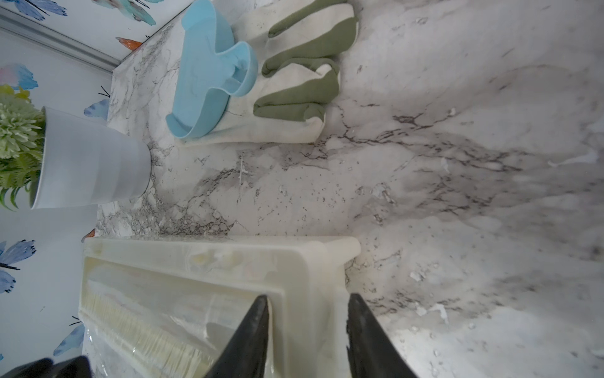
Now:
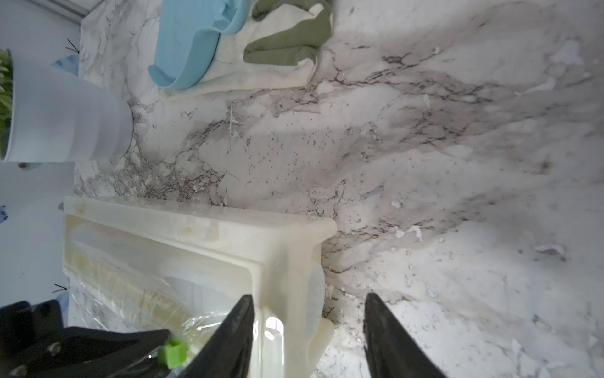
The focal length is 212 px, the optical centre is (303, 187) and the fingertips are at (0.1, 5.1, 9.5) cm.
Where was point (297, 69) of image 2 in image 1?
[305, 126]
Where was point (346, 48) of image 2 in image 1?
[355, 105]
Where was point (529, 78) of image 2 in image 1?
[565, 148]
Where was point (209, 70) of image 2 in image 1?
[221, 120]
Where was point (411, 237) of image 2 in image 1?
[435, 317]
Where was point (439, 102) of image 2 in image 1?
[458, 167]
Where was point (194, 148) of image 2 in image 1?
[206, 194]
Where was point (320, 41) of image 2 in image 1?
[327, 98]
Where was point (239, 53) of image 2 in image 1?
[249, 106]
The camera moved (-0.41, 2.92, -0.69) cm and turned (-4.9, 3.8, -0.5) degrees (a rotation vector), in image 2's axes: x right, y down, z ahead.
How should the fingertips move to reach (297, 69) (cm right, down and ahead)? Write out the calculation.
In image 1: (305, 126)
Lens distortion: small, but non-square pixels can throw off triangulation
Estimated depth ~ 17.1 cm
Right of the camera ~ -0.5 cm
Down from the camera ~ -8.9 cm
From the fingertips = (right, down, depth) - fingertips = (-0.5, -8.9, 17.1) - (0.1, 5.1, 9.5) = (-0.6, -14.0, 7.6) cm
Between the fingers? no
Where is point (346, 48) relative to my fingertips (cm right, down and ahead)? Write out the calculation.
In image 1: (355, 105)
Lens distortion: small, but non-square pixels can throw off triangulation
Estimated depth ~ 16.1 cm
Right of the camera ~ 3.3 cm
Down from the camera ~ -9.9 cm
From the fingertips = (right, down, depth) - fingertips = (3.3, -9.9, 16.1) - (0.1, 5.1, 9.5) = (3.2, -15.0, 6.6) cm
Between the fingers? no
